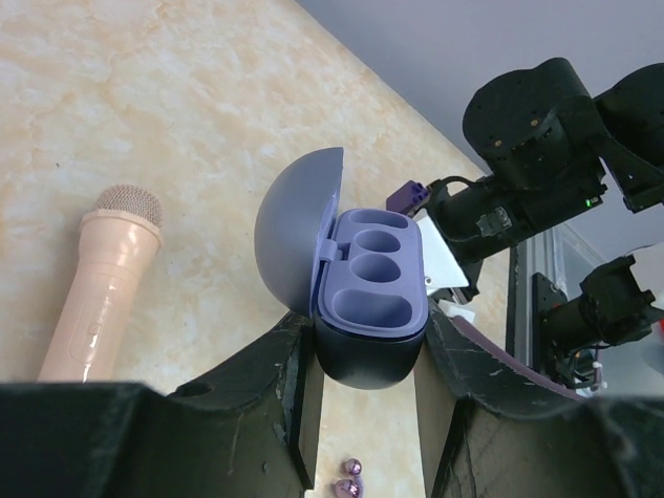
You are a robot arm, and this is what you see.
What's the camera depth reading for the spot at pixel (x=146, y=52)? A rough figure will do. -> 443 millimeters
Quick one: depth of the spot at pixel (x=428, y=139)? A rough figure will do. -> 686 millimeters
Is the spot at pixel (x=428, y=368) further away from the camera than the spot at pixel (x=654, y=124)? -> Nope
